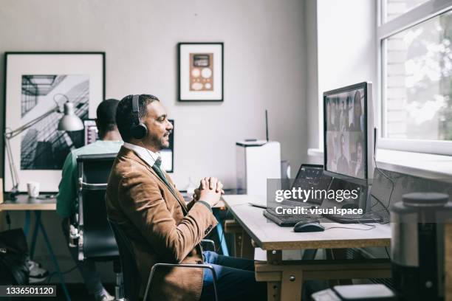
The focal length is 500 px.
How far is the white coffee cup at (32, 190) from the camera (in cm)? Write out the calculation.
Endpoints: (33, 181), (33, 198)
Real size ≈ 11.5 cm
Apparent size = 198 − 181 = 17 px
Distance = focal length × real size ÷ apparent size = 500 × 11.5 ÷ 17 = 338.2 cm
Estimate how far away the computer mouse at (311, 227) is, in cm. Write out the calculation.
Endpoints: (293, 228), (324, 227)
Real size ≈ 11.4 cm
Apparent size = √((324 − 293)² + (228 − 227)²) = 31 px
Distance = focal length × real size ÷ apparent size = 500 × 11.4 ÷ 31 = 183.9 cm
